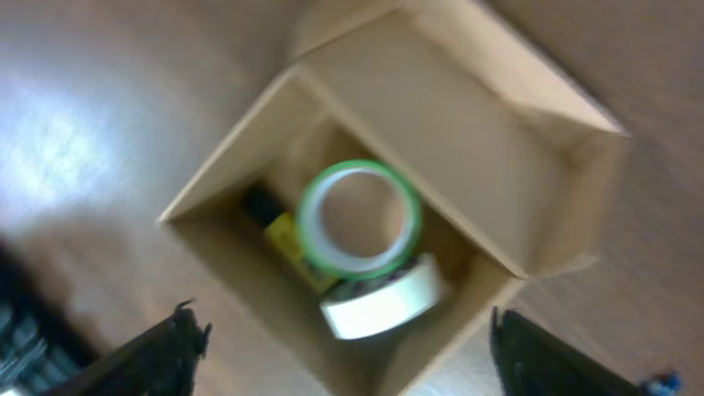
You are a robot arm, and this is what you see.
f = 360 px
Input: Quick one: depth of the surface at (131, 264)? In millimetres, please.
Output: It's 347 mm away.
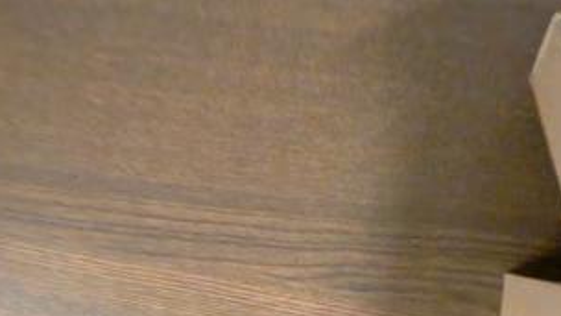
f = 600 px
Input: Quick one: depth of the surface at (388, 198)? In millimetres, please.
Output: It's 344 mm away.
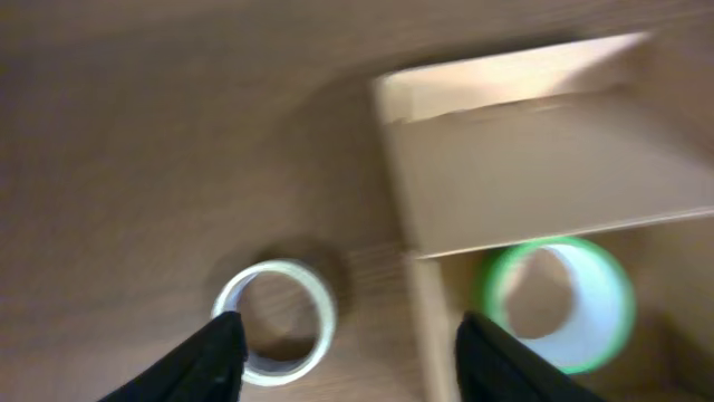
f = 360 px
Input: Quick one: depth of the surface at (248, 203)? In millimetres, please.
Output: It's 306 mm away.
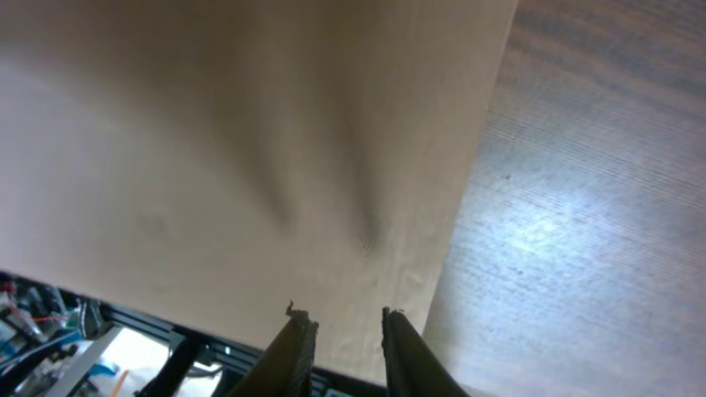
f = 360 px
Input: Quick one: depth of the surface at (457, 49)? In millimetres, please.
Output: It's 162 mm away.
